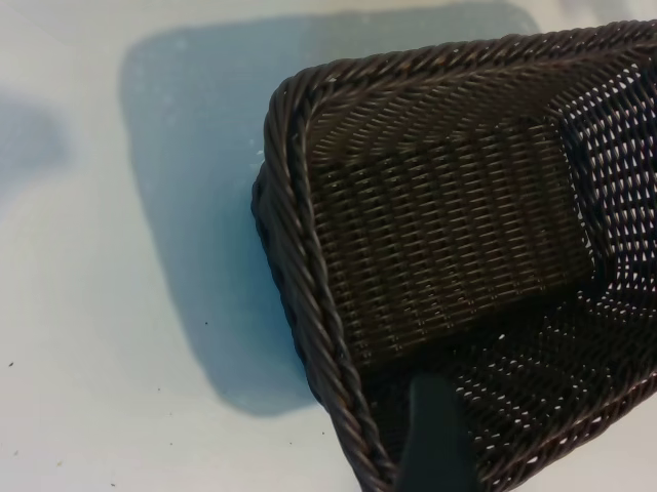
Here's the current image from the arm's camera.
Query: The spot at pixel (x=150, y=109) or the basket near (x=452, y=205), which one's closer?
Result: spot at pixel (x=150, y=109)
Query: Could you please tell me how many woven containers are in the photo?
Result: There is one woven container.
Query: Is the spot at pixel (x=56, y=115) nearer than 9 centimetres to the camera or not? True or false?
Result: false
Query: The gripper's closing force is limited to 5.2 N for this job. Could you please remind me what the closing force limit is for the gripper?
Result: The gripper's closing force limit is 5.2 N.
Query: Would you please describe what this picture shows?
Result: An empty dark brown woven basket sits on a pale surface, casting a bluish shadow to its left, with a blurry dark shape at the bottom edge.
